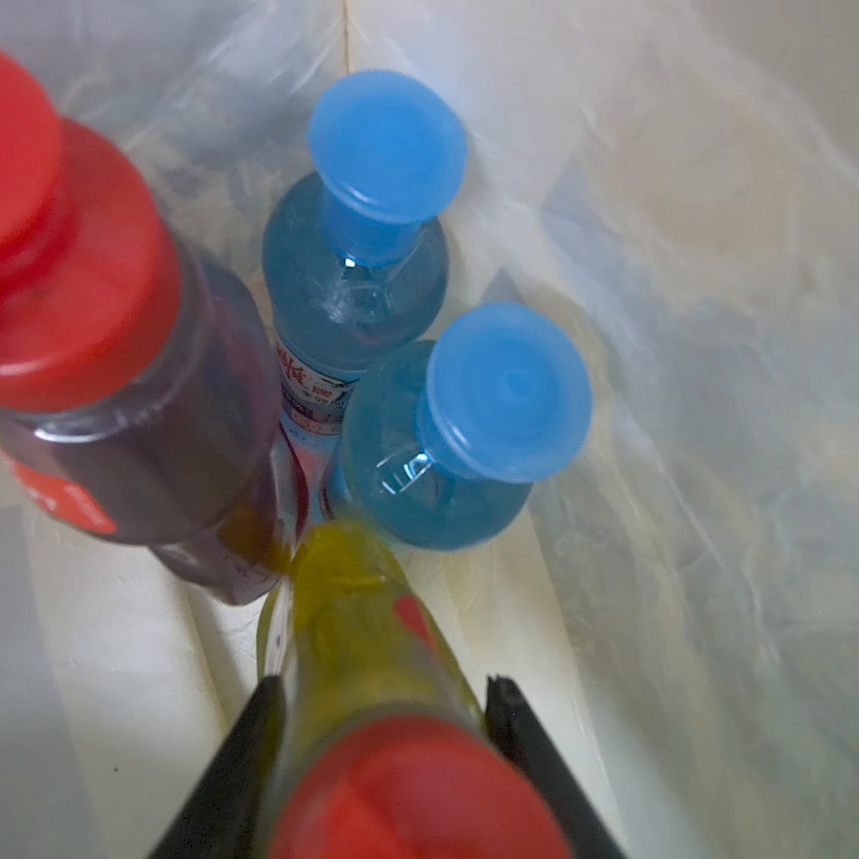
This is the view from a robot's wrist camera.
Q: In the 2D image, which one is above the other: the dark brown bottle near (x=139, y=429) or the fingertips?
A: The dark brown bottle near (x=139, y=429)
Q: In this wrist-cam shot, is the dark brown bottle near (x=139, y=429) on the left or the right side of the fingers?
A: Left
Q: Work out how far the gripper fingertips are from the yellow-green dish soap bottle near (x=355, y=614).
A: 19 millimetres
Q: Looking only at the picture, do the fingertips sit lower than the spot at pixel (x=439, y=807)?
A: No
